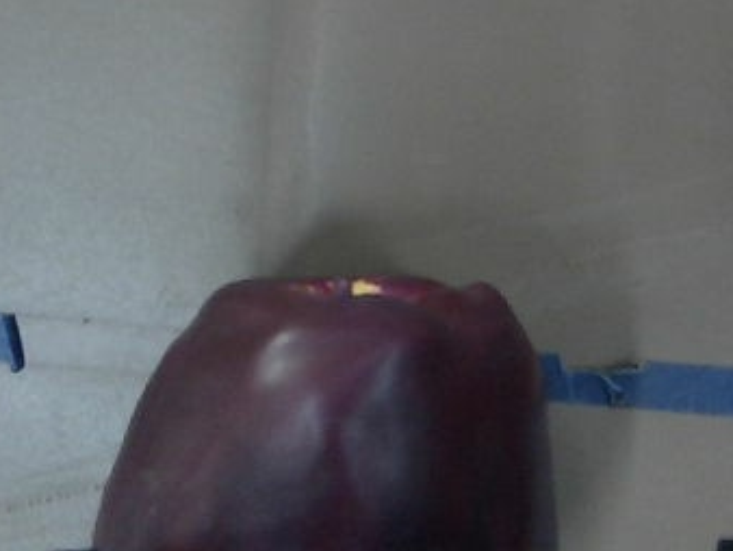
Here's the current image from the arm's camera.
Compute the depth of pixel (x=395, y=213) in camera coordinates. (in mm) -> 192 millimetres
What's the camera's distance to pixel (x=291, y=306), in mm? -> 157 millimetres
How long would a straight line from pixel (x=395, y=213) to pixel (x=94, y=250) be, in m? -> 0.060 metres
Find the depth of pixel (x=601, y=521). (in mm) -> 207 millimetres
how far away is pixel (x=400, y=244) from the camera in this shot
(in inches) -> 7.6 inches
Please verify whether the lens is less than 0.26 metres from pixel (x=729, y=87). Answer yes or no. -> yes
